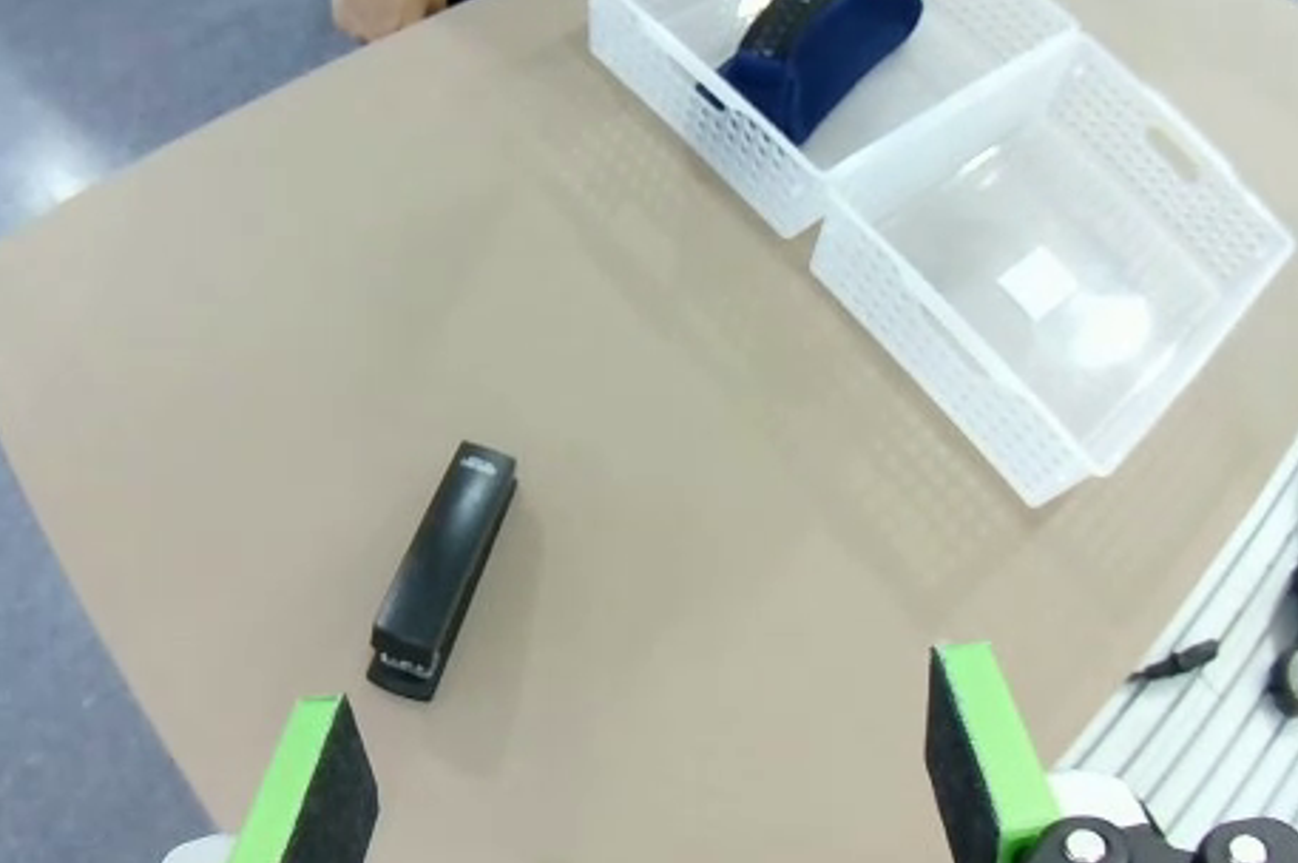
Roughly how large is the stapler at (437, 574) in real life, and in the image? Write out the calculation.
Real span ≈ 12.1 cm
Endpoints: (392, 690), (487, 447)
Apparent span = √((487 − 392)² + (690 − 447)²) = 261 px
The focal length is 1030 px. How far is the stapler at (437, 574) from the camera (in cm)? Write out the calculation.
Depth = focal length × real span ÷ apparent span = 1030 × 12.1 ÷ 261 = 47.8 cm
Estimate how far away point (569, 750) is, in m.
0.46
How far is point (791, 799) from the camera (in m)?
0.46
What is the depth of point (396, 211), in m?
0.59
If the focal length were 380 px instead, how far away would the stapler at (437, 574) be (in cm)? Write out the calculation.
Depth = focal length × real span ÷ apparent span = 380 × 12.1 ÷ 261 = 17.6 cm
